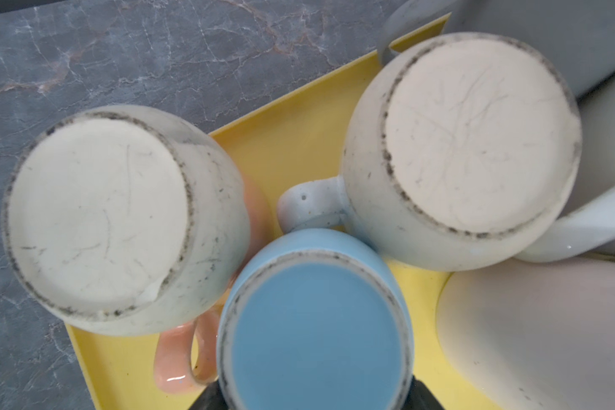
Were this image turned on its side clockwise, would the light-blue ceramic mug @ <314, 346> be shown above or below the pale pink mug @ <554, 346>? -> above
After turning the printed photo 360 degrees, which side of the peach-and-cream glazed mug @ <103, 215> is the grey mug @ <554, 26> on, left or right? -> right
Is the peach-and-cream glazed mug @ <103, 215> inside a full-height crop that spans from the image's left edge to the gripper? -> yes
Which edge should a side-to-side scan start from, left or right, if the light-blue ceramic mug @ <314, 346> is meant to come ahead of the pale pink mug @ <554, 346>? -> left
Moving your eyes downward from the top of the picture, which do you hit first: the peach-and-cream glazed mug @ <103, 215> or the pale pink mug @ <554, 346>? -> the peach-and-cream glazed mug
Which vertical rule-of-thirds line is the speckled cream mug @ <475, 136> farther from: left or right? -> left
